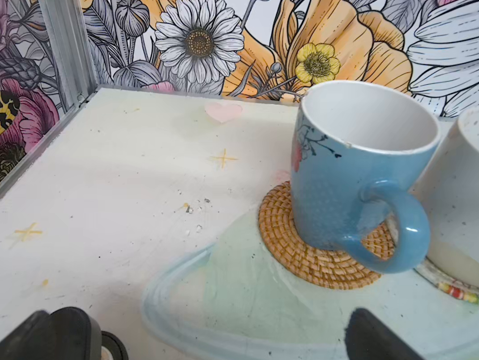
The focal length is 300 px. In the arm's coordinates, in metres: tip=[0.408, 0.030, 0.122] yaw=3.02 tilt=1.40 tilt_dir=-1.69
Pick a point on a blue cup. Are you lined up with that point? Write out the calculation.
Blue cup: at (355, 177)
Going straight down, the gripper lands: below the image
Gap right in the image ≈ 0.090 m
Gap up in the image ≈ 0.087 m
Image right, in the arm's axes = (cos(yaw), sin(yaw)) = (cos(3.02), sin(3.02)) = (-0.993, 0.121)
Image up, in the arm's axes = (-sin(yaw), cos(yaw)) = (-0.121, -0.993)
Move = gap right × image right + gap up × image up = 0.090 × (-0.993, 0.121) + 0.087 × (-0.121, -0.993) = (-0.100, -0.076) m
Goal = tip + move = (0.408, 0.030) + (-0.100, -0.076) = (0.308, -0.046) m
Distance to move = √((-0.100)² + (-0.076)²) = 0.126 m
Lined up (within 0.02 m)? 0.126 ≥ 0.02, so no
